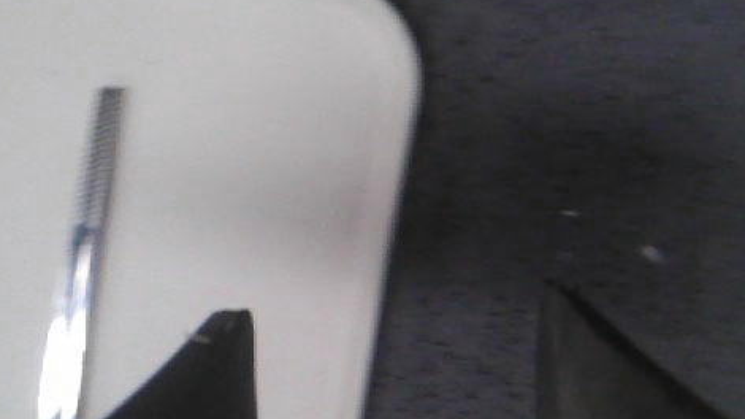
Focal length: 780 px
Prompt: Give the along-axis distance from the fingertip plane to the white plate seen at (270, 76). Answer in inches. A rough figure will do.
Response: around 5 in

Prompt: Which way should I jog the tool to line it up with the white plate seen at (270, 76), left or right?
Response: left

